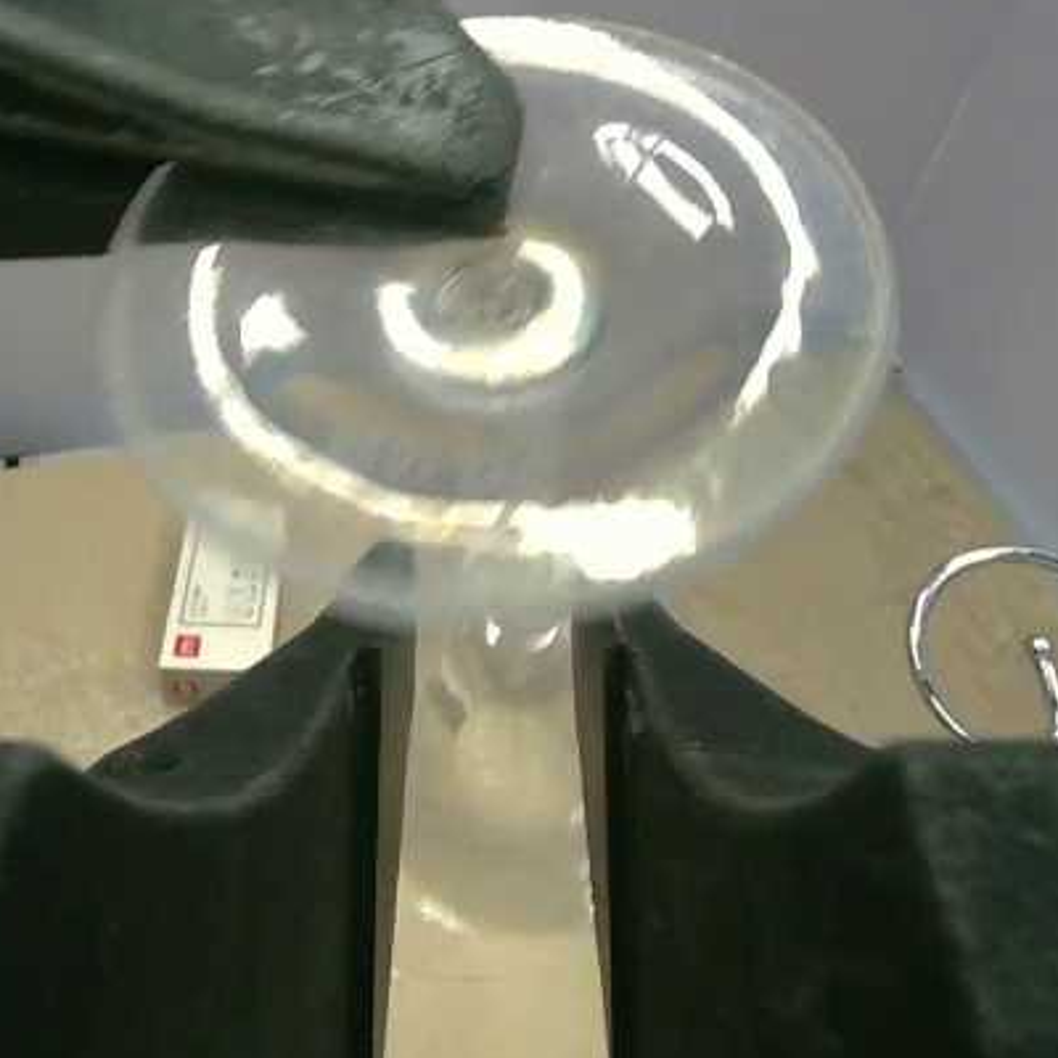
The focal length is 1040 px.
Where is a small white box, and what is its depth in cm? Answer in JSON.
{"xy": [223, 614], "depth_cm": 54.2}
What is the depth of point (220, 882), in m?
0.051
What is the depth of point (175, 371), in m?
0.092
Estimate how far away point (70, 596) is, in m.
0.578
